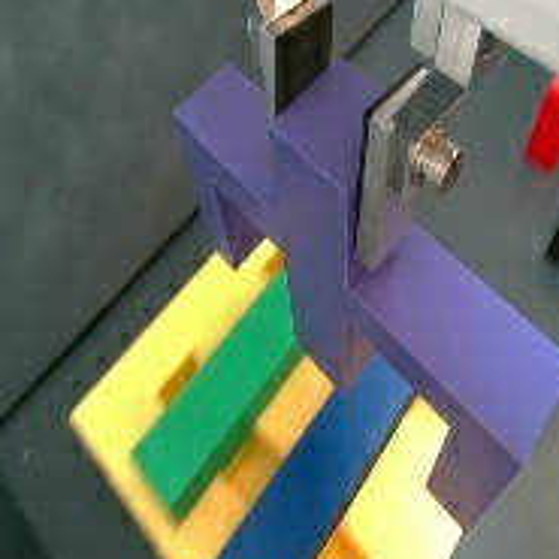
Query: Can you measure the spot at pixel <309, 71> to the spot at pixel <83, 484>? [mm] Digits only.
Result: 313
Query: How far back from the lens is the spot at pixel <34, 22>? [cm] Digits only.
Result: 38.8
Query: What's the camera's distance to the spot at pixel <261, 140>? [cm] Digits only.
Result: 19.1
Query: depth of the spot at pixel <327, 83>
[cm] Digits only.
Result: 14.8
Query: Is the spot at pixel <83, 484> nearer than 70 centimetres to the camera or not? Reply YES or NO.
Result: YES.
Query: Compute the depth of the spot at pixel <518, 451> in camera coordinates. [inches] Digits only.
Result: 5.1
